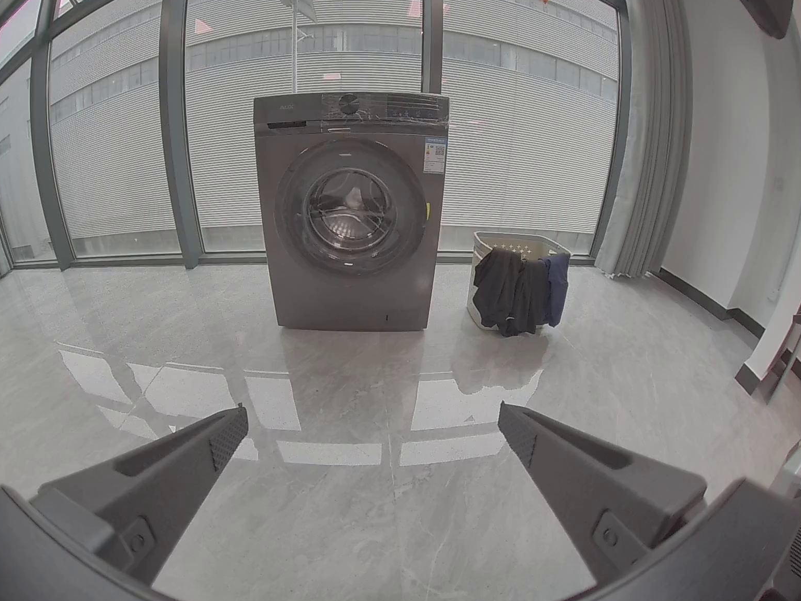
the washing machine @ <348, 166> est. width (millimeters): 583
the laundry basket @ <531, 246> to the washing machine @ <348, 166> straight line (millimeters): 912
